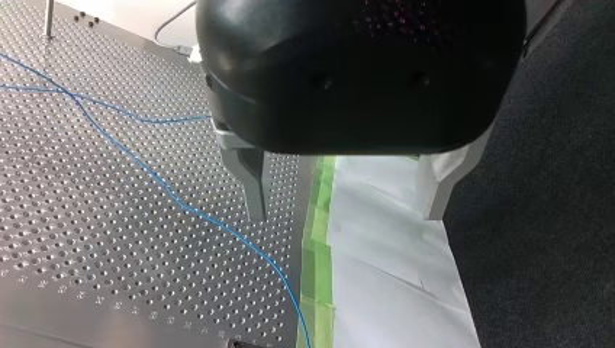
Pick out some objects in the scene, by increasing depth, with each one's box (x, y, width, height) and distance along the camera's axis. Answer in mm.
green masking tape: [300, 157, 35, 191], 615 mm
white paper sheet: [328, 157, 152, 191], 745 mm

